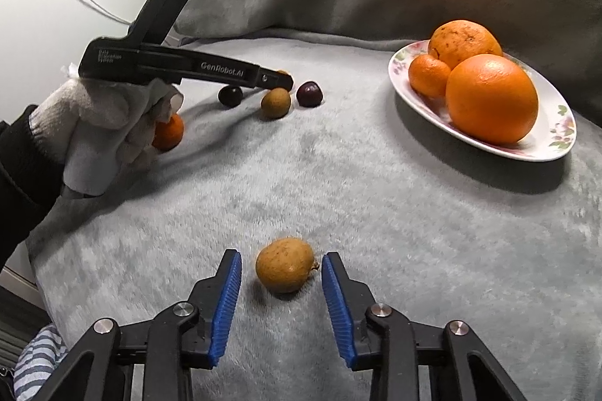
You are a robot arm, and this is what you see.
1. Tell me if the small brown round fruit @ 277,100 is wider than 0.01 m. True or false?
true
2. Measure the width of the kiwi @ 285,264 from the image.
~0.028 m
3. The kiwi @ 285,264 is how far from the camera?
~0.116 m
